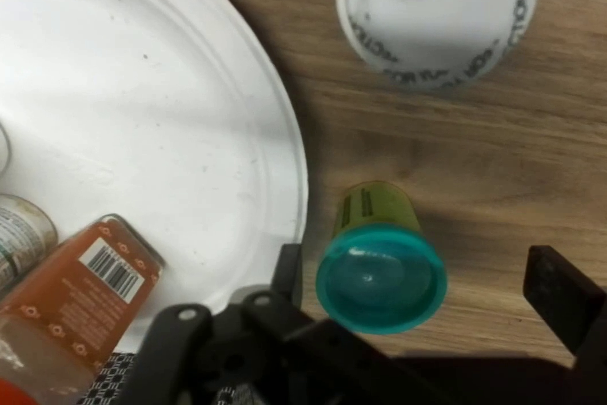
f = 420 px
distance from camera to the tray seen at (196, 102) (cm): 18
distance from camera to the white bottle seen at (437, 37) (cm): 9
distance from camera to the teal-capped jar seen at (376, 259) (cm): 16
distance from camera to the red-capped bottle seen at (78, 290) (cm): 18
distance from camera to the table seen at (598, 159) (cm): 19
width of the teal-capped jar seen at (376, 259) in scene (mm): 47
